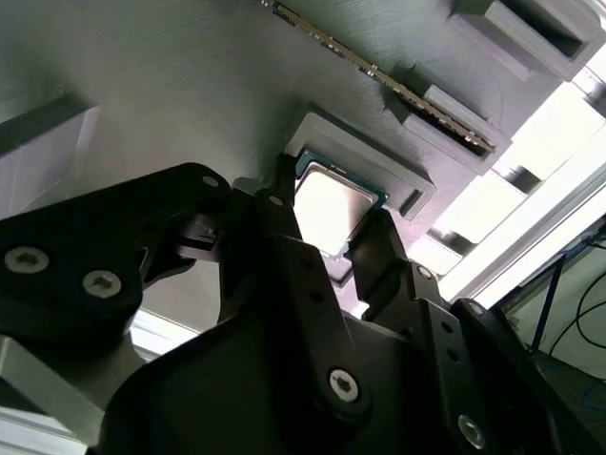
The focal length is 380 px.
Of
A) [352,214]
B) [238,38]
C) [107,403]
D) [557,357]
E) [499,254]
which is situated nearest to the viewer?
[107,403]

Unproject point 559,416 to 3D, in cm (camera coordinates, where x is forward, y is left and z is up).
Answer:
(8.5, -5.8, -4.3)

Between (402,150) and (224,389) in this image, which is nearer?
(224,389)

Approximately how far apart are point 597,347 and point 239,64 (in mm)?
1598

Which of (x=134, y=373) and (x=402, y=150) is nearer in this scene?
(x=134, y=373)

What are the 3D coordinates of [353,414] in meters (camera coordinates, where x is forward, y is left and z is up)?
(0.060, -0.008, -0.030)

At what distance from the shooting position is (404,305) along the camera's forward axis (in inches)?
4.18

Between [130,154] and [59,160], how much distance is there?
25mm

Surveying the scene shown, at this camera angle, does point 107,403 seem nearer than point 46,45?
Yes

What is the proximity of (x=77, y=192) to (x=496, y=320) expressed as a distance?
16.7 centimetres

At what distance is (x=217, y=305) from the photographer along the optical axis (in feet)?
0.64

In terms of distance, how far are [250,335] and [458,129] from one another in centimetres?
9.0

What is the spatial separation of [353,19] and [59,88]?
0.11m

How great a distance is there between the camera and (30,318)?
2.25 inches

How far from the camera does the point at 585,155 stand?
156mm

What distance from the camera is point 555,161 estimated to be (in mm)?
158

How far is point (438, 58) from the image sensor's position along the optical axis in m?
0.13

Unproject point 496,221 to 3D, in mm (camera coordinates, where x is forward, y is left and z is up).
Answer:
(174, -90, 3)

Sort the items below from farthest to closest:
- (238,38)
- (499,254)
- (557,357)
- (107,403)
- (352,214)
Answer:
(557,357) > (499,254) > (352,214) > (238,38) > (107,403)

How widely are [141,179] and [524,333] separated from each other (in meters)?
1.39

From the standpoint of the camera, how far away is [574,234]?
17.6cm

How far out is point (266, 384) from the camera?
2.60 inches

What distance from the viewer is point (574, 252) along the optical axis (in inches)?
41.02
